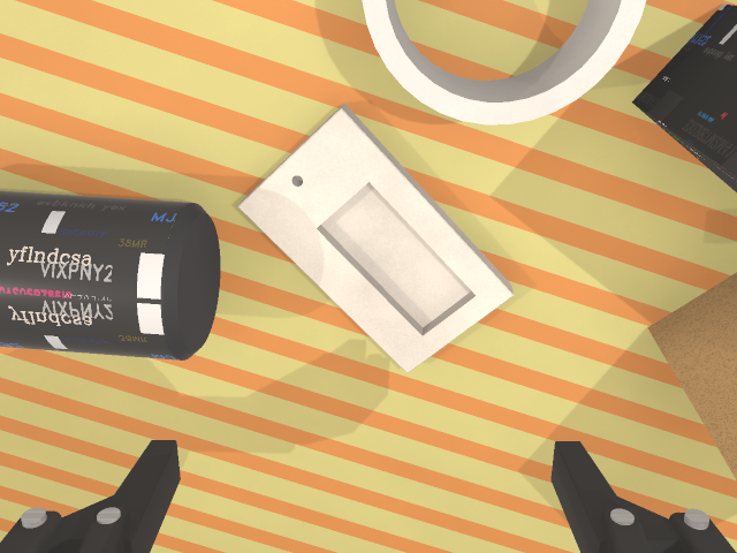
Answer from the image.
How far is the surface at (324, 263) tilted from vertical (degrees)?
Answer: 90
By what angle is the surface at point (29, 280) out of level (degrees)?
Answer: 19
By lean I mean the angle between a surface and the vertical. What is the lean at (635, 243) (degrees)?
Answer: 90
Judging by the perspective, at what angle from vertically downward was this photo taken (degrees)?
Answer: 25
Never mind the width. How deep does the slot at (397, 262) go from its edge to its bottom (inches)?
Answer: 0.3
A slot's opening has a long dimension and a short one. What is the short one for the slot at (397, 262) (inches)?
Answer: 1.2
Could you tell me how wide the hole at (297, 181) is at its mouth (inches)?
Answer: 0.2
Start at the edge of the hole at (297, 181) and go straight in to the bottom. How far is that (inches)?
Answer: 0.3
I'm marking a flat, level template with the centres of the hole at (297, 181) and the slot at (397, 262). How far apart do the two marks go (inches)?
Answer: 2.2
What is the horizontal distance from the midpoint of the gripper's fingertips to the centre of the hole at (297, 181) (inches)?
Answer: 2.0
